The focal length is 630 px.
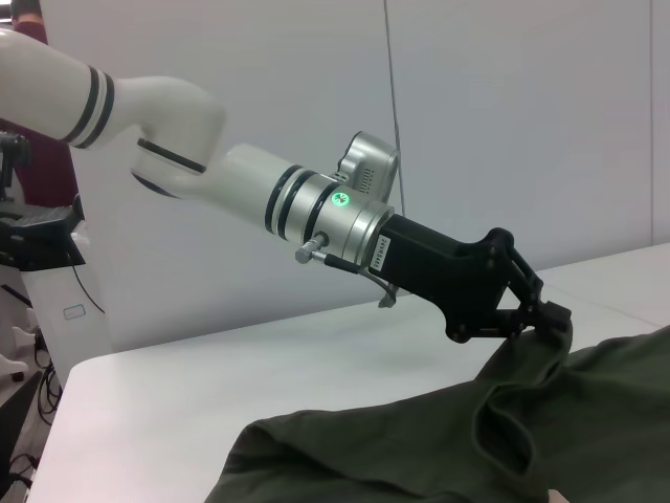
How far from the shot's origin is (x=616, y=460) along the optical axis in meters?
0.413

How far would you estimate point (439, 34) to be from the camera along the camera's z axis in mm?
851

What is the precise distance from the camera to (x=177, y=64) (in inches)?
30.44

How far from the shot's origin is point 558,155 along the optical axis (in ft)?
3.074

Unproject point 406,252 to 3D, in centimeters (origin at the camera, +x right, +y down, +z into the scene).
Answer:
(5.3, -0.2, 51.8)

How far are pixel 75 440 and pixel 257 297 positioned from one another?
1.087 feet

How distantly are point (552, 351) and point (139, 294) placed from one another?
0.524 meters

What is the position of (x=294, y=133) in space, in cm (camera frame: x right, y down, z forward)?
(-6.1, -15.8, 82.9)

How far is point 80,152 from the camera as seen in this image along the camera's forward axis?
766 mm

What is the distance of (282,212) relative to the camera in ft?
1.764

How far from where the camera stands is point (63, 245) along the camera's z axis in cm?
164.9

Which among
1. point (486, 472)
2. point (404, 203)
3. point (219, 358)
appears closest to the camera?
point (486, 472)

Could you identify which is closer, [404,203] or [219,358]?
[219,358]

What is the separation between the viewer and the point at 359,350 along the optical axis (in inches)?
27.76

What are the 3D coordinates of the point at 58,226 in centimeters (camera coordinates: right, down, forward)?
(-72.7, -7.2, 164.2)

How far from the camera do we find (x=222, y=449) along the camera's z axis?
0.524 meters

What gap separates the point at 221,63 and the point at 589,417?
1.905 ft

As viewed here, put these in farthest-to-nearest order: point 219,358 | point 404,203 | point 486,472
point 404,203, point 219,358, point 486,472

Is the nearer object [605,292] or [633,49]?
[605,292]

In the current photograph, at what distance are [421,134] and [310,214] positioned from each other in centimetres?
39.2

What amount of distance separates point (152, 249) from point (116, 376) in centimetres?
17.2

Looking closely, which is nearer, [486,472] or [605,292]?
[486,472]

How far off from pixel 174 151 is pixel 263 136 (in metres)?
0.278
